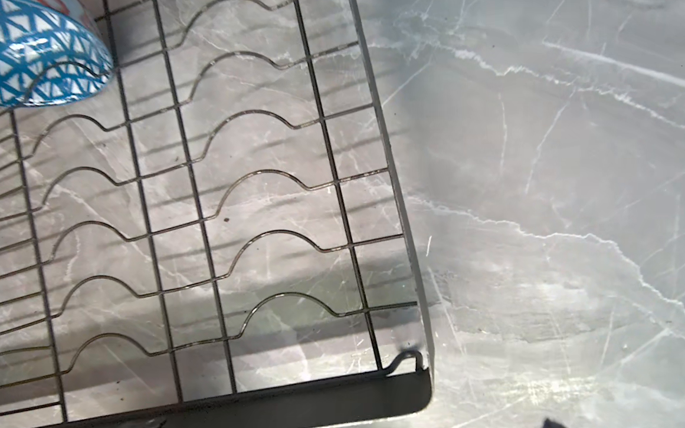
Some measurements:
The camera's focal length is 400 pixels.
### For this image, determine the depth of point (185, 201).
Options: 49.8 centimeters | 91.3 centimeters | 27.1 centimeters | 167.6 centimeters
27.1 centimeters

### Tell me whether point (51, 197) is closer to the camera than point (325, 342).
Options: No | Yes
No

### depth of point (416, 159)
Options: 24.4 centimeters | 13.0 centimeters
24.4 centimeters

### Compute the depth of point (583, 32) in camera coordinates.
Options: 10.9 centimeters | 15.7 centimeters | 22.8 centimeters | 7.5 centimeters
22.8 centimeters

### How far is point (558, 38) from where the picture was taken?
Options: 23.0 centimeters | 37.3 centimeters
23.0 centimeters

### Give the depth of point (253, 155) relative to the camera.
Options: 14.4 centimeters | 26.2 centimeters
26.2 centimeters

